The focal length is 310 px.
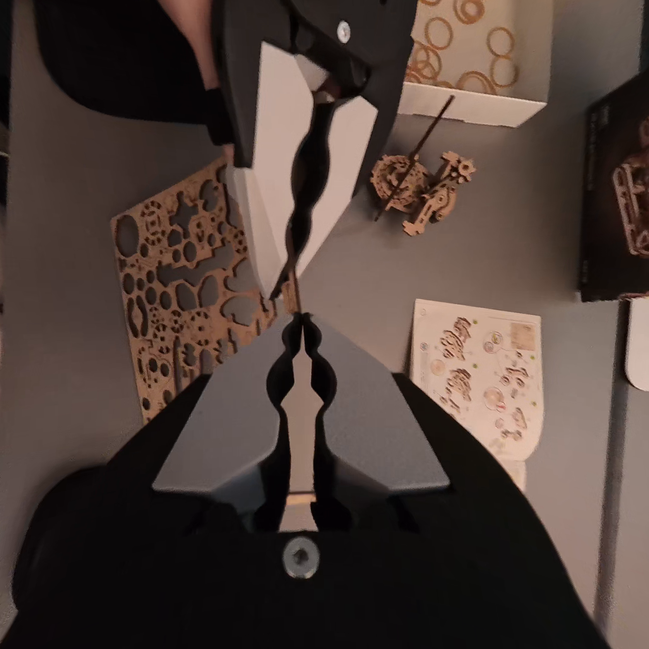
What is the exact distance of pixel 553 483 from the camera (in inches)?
13.38

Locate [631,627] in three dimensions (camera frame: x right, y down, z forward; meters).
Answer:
(0.353, 0.351, 0.364)

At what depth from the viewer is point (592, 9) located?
353 millimetres

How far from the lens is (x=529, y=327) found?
331 mm

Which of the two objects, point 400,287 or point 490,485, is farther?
point 400,287

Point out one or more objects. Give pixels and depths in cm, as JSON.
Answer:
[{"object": "perforated parts sheet", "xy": [176, 282], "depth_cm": 21.6}, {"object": "dark product box", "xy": [634, 177], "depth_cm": 30.4}]

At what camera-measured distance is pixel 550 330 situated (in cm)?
33.9

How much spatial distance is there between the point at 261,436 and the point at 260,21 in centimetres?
13.7

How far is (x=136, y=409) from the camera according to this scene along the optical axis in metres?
0.243

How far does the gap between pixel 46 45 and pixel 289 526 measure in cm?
42.4

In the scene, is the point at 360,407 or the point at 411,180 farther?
the point at 411,180

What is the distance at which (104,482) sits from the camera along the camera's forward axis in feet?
0.200

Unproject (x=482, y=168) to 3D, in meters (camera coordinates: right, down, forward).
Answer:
(0.153, -0.151, 0.322)

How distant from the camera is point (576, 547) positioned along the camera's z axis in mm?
346

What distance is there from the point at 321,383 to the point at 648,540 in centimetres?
51.3

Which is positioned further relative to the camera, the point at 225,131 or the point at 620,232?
the point at 620,232

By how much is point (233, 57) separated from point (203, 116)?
0.575ft

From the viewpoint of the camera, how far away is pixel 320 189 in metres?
0.156
